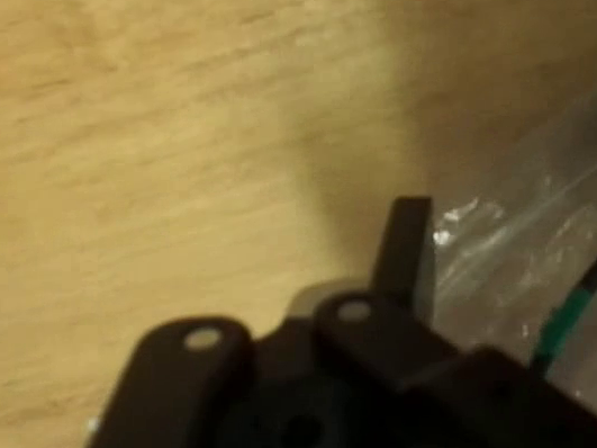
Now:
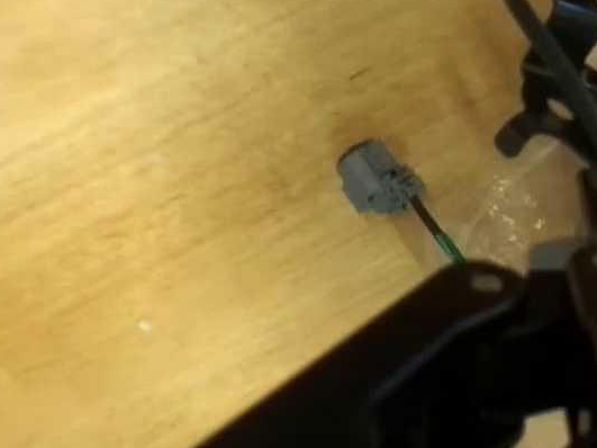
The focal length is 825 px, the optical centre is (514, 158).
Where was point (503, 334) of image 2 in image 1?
on the gripper
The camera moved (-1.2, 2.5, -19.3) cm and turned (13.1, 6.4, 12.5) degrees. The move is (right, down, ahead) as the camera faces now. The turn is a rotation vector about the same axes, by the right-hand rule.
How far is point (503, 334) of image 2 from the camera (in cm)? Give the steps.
In image 1: it moves with the camera, so can't triangulate
Depth: about 11.8 cm
